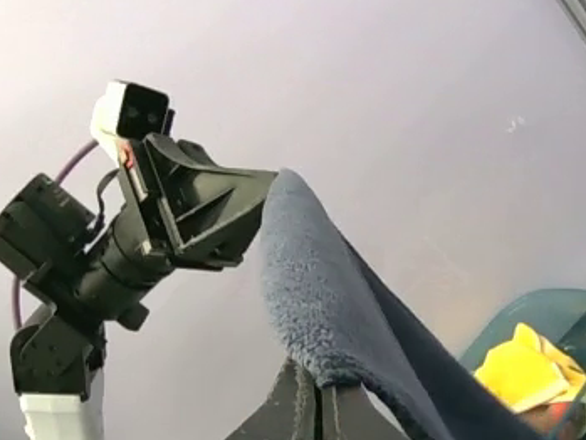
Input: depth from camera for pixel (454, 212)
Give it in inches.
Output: 37.8 in
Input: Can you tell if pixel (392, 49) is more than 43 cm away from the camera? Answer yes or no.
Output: yes
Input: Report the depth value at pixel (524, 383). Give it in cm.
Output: 82.4 cm
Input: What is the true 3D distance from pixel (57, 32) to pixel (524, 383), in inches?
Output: 28.7 in
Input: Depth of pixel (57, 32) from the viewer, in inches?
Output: 32.5 in
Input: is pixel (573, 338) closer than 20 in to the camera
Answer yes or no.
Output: no
